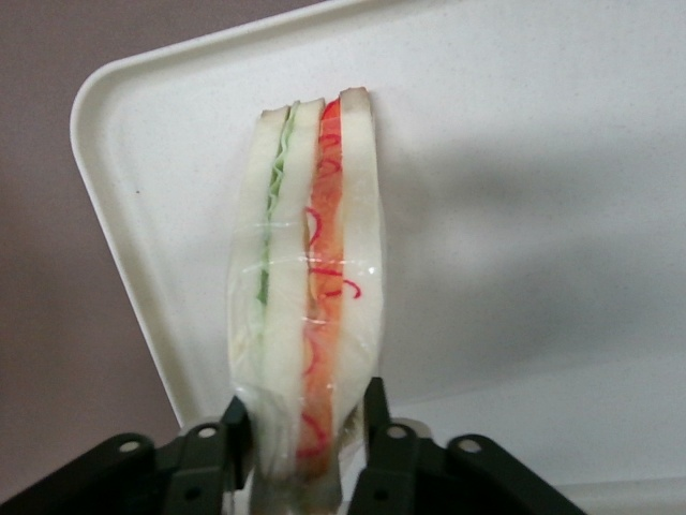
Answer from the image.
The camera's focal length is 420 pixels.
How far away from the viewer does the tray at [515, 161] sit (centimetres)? around 17.4 centimetres
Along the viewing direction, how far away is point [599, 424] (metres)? around 0.208 metres
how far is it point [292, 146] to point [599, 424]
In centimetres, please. around 20.1 centimetres
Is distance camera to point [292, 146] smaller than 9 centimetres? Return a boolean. false
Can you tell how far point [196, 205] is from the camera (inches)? around 7.7 inches
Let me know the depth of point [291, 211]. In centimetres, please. around 14.0 centimetres
